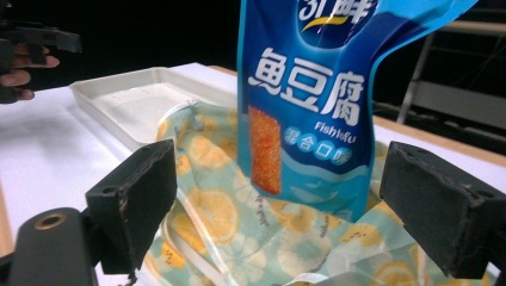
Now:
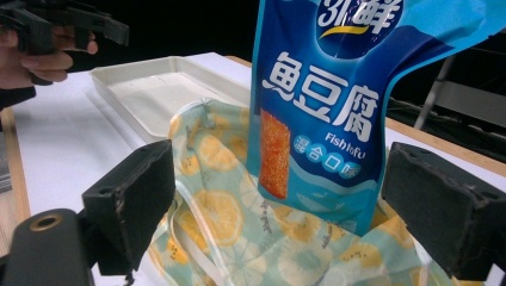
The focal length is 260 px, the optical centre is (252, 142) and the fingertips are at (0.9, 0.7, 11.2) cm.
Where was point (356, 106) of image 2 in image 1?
[342, 93]
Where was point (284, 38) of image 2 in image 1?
[267, 35]
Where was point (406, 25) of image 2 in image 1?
[383, 12]
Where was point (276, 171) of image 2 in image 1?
[268, 166]
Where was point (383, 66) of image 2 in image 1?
[365, 51]
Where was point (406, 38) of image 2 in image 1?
[384, 23]
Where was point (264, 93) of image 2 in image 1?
[251, 90]
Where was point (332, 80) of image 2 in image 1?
[317, 70]
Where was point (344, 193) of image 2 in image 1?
[337, 181]
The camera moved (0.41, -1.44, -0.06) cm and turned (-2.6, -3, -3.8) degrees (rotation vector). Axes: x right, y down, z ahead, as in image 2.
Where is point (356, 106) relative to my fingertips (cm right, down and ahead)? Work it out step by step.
In image 1: (342, 93)
Lens distortion: small
Corrected for the turn = (342, 93) rotated by (2.6, 3, 3.8) degrees = (362, 86)
Disparity in y = 86 − 106 = -20 px
Pixels from centre = 86 − 142 = -56 px
Depth = (focal length × move down − pixels from centre × move ahead) ÷ disparity = (260 × (-1.44) − (-56) × (-0.06)) ÷ (-20) = (-374.4 − 3.36) ÷ (-20) = -377.76 ÷ (-20) = 18.9 cm
Right of the camera = (x − centre x) × depth ÷ focal length = (356 − 252) × 18.9 ÷ 260 = 7.6 cm
Down from the camera = (y − centre y) × depth ÷ focal length = (106 − 142) × 18.9 ÷ 260 = -2.6 cm
From the fingertips = (right, down, depth) − fingertips = (7.6, -2.6, 18.9) − (0.9, 0.7, 11.2) = (6.7, -3.3, 7.7) cm
Is that point where the fingertips would close? no
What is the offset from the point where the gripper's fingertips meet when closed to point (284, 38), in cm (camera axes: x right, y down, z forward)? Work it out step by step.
In image 1: (267, 35)
Lens distortion: small
Corrected for the turn = (267, 35) rotated by (2.6, 3, 3.8) degrees = (289, 22)
Disparity in y = 22 − 38 = -16 px
Pixels from centre = 22 − 142 = -120 px
Depth = (focal length × move down − pixels from centre × move ahead) ÷ disparity = (260 × (-1.44) − (-120) × (-0.06)) ÷ (-16) = (-374.4 − 7.2) ÷ (-16) = -381.6 ÷ (-16) = 23.9 cm
Right of the camera = (x − centre x) × depth ÷ focal length = (284 − 252) × 23.9 ÷ 260 = 2.9 cm
Down from the camera = (y − centre y) × depth ÷ focal length = (38 − 142) × 23.9 ÷ 260 = -9.6 cm
From the fingertips = (right, down, depth) − fingertips = (2.9, -9.6, 23.9) − (0.9, 0.7, 11.2) = (2.0, -10.3, 12.7) cm
Is that point where the fingertips would close? no
